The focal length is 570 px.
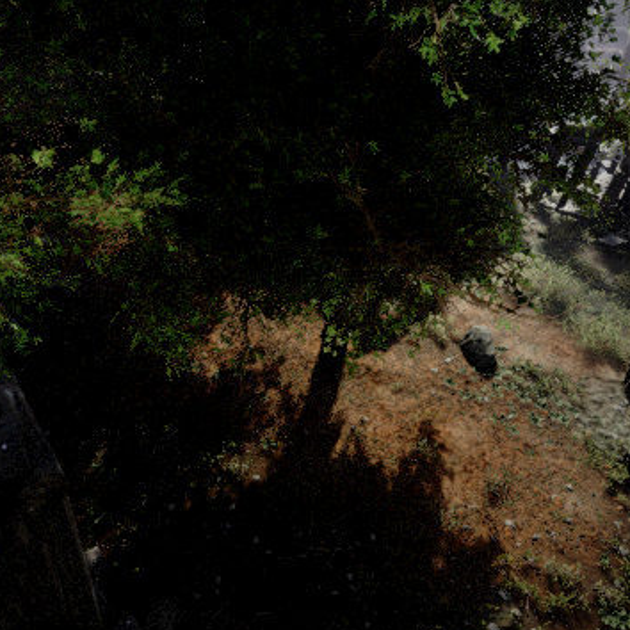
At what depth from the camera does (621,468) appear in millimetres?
9820

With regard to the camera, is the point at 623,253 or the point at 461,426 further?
the point at 623,253

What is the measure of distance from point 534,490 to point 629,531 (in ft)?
4.57

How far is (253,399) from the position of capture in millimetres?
10405

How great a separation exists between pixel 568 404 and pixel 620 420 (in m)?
0.94

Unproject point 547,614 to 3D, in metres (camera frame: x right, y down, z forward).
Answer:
(3.01, 3.78, 7.79)

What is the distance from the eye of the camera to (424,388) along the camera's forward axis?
11.0m

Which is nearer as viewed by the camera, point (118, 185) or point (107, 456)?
point (118, 185)

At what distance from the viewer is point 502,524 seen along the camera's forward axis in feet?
28.8

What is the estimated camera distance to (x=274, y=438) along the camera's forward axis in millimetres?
9737

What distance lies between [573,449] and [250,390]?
5729 millimetres

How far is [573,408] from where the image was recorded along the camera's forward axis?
10861 millimetres

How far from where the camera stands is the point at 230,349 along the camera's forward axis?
37.5 feet

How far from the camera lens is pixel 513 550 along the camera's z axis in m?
8.47

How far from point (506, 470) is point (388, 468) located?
1941 millimetres

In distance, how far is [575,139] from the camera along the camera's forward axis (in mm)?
17451

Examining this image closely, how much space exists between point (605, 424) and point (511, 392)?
1717 mm

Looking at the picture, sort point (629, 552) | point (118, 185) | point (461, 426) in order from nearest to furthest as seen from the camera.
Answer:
point (118, 185) < point (629, 552) < point (461, 426)

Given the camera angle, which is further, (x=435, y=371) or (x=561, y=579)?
(x=435, y=371)

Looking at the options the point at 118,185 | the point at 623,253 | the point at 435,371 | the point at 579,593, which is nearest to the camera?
the point at 118,185

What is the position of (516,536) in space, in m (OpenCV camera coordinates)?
(2.95, 3.14, 8.65)

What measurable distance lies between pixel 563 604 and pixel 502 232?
582 centimetres

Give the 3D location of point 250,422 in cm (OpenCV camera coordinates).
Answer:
(-106, 174, 997)
